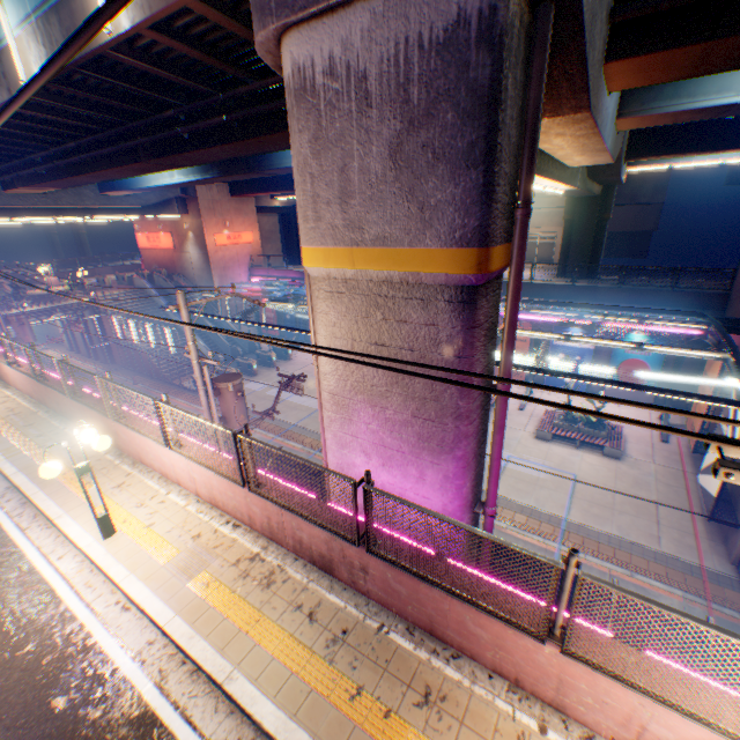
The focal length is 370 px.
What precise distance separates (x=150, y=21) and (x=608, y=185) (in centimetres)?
2869

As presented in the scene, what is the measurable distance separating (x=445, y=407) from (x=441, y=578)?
2.37m

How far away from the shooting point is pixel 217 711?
4.68 meters

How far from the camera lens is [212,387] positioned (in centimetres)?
1073

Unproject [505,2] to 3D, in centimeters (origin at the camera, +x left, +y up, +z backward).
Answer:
(-140, 379, -382)

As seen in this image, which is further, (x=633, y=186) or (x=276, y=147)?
(x=633, y=186)

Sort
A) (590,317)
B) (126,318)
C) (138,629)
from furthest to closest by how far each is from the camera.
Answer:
(126,318)
(590,317)
(138,629)

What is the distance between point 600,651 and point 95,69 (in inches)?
635

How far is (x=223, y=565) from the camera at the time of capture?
645 centimetres

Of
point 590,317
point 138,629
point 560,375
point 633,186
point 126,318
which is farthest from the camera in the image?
point 633,186

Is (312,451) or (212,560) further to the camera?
(312,451)

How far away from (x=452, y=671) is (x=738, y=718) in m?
2.81

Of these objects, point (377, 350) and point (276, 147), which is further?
point (276, 147)

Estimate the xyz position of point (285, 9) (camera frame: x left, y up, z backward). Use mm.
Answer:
(1122, 4757, -4887)

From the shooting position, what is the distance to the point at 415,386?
19.5 ft

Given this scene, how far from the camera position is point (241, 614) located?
5621 millimetres

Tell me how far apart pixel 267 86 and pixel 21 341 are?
2143 centimetres

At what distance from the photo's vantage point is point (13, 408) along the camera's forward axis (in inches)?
492

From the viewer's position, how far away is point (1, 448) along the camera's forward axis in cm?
1023

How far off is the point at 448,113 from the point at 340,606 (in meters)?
6.90

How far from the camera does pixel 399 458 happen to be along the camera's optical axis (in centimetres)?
667

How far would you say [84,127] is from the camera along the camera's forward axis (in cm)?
1430

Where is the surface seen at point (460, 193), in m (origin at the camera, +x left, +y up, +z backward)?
(-1.12, 2.17, -4.55)
